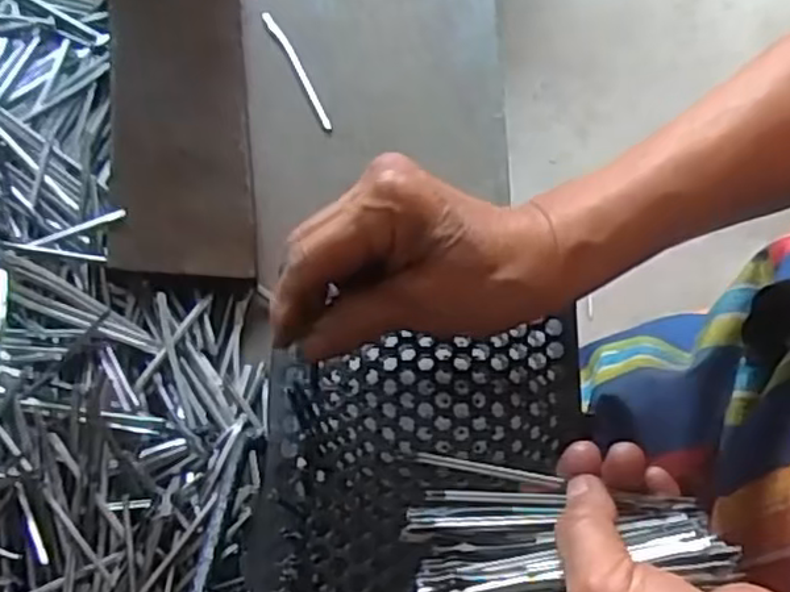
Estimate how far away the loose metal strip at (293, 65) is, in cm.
55.8
